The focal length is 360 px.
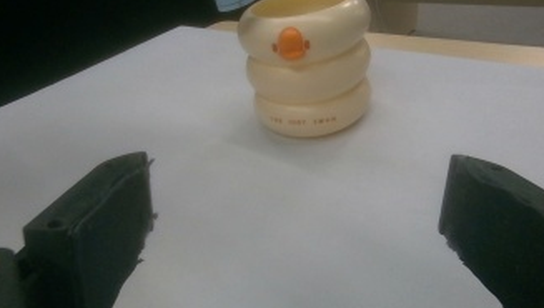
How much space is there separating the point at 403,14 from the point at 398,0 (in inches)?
12.90

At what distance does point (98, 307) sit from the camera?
69mm

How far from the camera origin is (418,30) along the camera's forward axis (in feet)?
6.79

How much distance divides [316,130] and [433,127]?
0.09 metres

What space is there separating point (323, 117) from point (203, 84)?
199mm

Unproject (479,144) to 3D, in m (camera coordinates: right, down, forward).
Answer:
(0.150, -0.007, 0.263)

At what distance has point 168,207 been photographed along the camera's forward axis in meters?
0.26

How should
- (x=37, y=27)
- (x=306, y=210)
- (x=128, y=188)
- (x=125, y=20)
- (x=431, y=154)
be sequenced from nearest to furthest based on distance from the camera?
(x=128, y=188), (x=306, y=210), (x=431, y=154), (x=37, y=27), (x=125, y=20)

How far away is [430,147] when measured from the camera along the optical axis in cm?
27.0

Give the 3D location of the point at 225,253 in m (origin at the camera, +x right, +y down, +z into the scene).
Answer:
(-0.029, 0.061, 0.222)

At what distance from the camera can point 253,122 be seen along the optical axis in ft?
1.11

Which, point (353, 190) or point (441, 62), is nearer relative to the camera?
point (353, 190)

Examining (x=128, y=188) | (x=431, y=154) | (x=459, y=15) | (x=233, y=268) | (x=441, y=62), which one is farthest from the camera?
(x=459, y=15)

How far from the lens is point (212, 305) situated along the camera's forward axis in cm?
19.5

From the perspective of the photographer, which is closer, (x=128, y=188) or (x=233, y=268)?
(x=128, y=188)

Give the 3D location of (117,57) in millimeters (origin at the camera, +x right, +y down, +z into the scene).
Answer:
(-244, -152, 559)

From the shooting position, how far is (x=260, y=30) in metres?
0.26

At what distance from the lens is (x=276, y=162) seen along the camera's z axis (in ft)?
0.94

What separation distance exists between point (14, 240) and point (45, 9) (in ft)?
1.51

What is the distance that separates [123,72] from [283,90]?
32.1 cm

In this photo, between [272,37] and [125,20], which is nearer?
[272,37]

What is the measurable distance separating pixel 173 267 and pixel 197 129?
0.520 feet

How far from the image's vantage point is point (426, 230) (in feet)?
0.69
